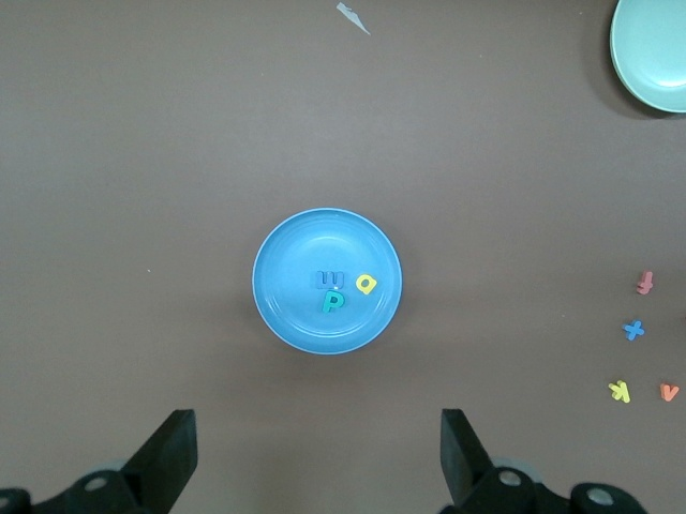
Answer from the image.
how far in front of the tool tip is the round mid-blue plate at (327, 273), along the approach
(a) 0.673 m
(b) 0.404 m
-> b
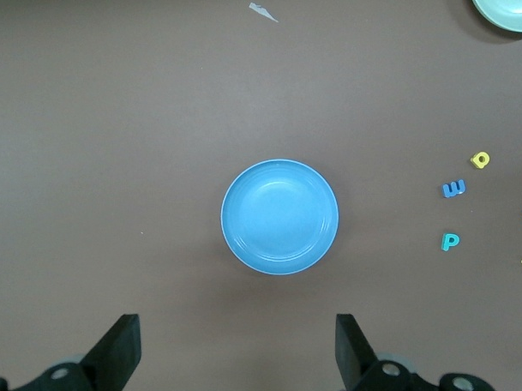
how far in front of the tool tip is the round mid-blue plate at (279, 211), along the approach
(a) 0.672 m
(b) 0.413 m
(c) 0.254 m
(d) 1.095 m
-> b
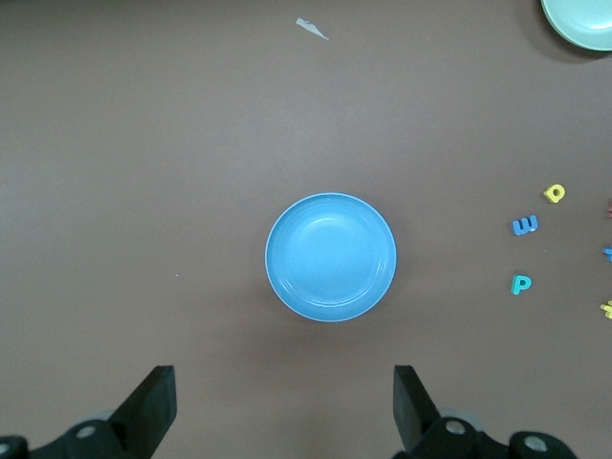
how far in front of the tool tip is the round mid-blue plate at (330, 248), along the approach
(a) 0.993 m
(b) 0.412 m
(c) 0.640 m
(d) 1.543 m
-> b
